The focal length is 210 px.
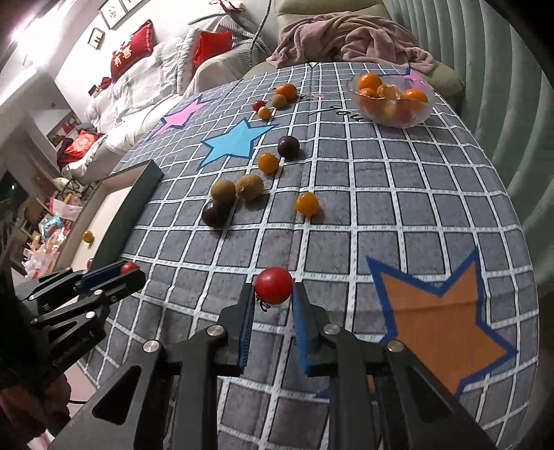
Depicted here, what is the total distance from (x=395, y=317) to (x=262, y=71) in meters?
0.96

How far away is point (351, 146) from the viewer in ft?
0.70

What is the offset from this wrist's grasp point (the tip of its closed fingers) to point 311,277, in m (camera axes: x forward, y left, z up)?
(0.022, -0.028, 0.007)

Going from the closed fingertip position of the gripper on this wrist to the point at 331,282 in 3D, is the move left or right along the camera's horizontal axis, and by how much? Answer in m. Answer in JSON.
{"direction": "right", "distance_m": 0.041}

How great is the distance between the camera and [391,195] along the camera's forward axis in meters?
0.17

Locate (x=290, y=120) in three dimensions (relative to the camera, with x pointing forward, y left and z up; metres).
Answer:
(0.280, -0.027, 0.171)

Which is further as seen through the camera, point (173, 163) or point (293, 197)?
point (173, 163)

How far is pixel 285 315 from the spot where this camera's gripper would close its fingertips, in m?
0.02

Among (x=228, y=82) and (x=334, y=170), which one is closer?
(x=334, y=170)

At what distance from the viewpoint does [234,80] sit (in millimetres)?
772

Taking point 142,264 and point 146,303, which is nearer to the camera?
point 146,303

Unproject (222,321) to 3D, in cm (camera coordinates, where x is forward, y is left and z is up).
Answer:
(8.4, 2.1, -3.6)

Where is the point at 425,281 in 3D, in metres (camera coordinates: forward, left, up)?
(0.121, -0.109, -0.032)

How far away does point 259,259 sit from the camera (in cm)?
17.1

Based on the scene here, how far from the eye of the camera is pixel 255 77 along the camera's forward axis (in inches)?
19.07

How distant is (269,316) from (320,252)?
0.200 feet

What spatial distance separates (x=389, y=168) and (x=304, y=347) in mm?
190

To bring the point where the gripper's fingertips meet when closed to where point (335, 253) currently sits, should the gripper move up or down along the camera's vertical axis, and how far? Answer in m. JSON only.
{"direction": "up", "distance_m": 0.024}

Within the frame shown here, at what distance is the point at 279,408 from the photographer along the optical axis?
104 millimetres

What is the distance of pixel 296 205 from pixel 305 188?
31 mm

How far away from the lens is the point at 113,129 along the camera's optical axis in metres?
1.39

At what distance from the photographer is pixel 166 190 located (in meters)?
0.27

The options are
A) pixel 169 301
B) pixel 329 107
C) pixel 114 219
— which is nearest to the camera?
pixel 169 301

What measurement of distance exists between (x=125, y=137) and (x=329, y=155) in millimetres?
1641

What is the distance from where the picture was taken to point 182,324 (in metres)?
0.16

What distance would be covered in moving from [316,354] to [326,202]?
14.1 cm

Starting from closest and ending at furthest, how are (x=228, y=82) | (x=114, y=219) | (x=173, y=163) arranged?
(x=114, y=219)
(x=173, y=163)
(x=228, y=82)
